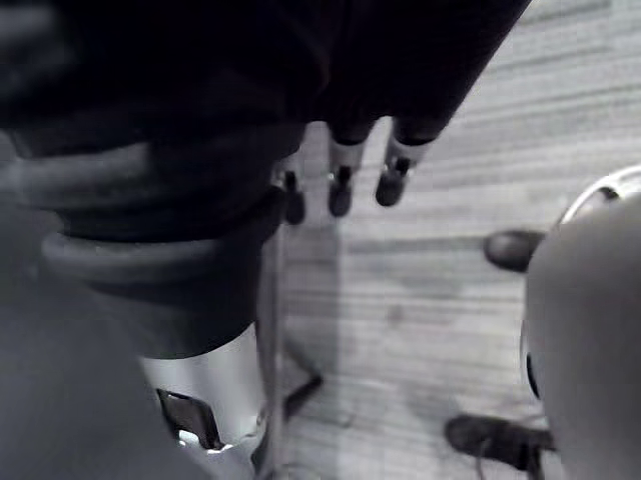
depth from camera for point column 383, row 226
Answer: It's 63.2 centimetres away.
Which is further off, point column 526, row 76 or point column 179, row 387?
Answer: The more distant is point column 526, row 76.
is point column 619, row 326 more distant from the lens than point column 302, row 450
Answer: no
